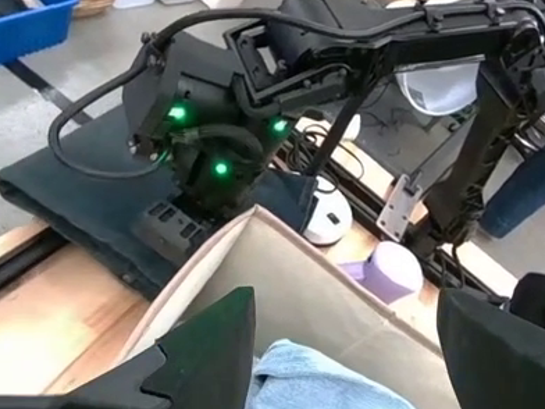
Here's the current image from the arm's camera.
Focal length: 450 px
Can you tell how far the surface at (89, 234) is from the camera?
Options: 81 centimetres | 45 centimetres
=> 45 centimetres
Which sits in front relative to the camera, the surface at (349, 271) or the surface at (245, 0)?
Options: the surface at (349, 271) | the surface at (245, 0)
=> the surface at (349, 271)
please estimate depth for the surface at (191, 405)
Options: 3 centimetres | 6 centimetres | 2 centimetres | 1 centimetre
=> 6 centimetres
Which of the surface at (9, 217) and the surface at (237, 96) is at the front, depth-wise?
Options: the surface at (9, 217) | the surface at (237, 96)
=> the surface at (237, 96)
Let me know the depth of the surface at (360, 153).
Options: 211 centimetres | 57 centimetres | 136 centimetres | 88 centimetres
=> 88 centimetres
